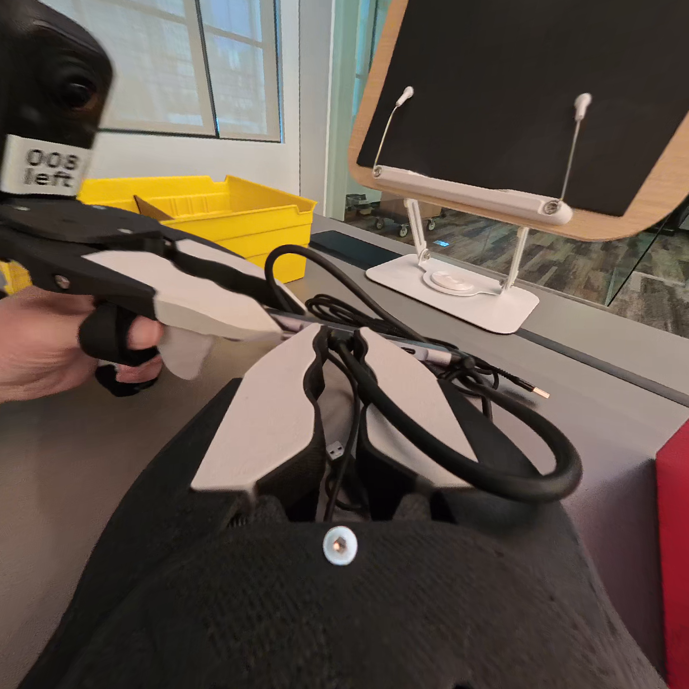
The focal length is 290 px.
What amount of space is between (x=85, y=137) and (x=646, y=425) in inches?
17.32

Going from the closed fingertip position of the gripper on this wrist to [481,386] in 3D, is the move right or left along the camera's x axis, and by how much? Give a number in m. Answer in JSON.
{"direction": "right", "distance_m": 0.061}

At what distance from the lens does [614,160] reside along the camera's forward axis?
0.773 ft

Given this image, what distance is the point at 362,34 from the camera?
10.678 ft

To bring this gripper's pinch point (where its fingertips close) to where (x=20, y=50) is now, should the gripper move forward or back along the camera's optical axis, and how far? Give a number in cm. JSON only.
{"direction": "back", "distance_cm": 3.4}

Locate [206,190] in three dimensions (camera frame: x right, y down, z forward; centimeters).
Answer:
(-21.4, -23.9, 44.7)

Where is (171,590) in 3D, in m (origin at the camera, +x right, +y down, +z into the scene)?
(-0.027, 0.038, 0.045)

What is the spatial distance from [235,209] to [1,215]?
0.391 meters

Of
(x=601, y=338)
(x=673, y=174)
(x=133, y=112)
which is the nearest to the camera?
(x=673, y=174)

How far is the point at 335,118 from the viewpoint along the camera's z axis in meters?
3.075

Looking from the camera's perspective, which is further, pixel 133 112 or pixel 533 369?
pixel 133 112

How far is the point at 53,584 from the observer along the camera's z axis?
0.133 metres

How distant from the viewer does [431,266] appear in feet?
1.583

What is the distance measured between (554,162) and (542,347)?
0.605 ft

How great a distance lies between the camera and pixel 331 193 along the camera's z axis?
3.507 m

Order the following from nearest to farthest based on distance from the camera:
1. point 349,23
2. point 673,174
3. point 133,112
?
point 673,174 < point 133,112 < point 349,23

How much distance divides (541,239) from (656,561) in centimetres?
457.1

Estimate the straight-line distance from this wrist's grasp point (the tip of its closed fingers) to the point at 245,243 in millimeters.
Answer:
228

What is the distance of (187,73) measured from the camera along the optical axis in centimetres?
229.3

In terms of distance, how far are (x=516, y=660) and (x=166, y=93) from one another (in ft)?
10.823

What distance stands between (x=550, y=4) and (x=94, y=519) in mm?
514

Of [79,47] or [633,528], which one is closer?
[79,47]

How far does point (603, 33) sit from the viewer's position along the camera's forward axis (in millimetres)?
235

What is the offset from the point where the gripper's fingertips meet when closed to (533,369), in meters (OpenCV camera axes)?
(0.195, 0.032, 0.150)

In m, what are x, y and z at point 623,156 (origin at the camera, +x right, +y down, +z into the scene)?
(0.224, -0.151, 0.233)

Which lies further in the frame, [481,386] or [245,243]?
[245,243]

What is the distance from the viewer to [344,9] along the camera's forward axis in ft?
8.659
